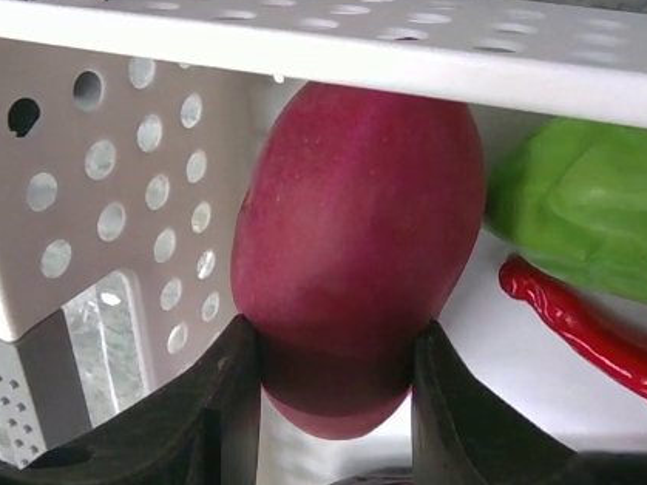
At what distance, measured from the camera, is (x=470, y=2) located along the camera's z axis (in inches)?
5.21

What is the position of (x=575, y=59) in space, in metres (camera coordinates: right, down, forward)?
(0.030, -0.022, 0.078)

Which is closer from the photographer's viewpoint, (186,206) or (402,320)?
(402,320)

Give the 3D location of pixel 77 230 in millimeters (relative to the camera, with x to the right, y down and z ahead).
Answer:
(-50, -2, 140)

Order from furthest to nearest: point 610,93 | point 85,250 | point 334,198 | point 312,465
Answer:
point 312,465 > point 85,250 > point 334,198 > point 610,93

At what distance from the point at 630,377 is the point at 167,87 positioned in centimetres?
12.9

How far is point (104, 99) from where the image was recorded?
0.450 feet

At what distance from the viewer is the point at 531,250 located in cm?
13.5

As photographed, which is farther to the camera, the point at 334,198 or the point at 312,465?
the point at 312,465

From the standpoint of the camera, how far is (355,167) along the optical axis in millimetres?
116

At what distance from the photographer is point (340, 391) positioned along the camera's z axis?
0.13 m

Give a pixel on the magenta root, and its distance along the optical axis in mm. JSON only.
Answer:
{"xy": [357, 243], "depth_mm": 117}

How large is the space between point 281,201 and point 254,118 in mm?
68

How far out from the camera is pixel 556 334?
0.581ft

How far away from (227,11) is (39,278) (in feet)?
0.22

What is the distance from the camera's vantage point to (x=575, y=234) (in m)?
0.12

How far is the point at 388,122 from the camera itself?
11.6 centimetres
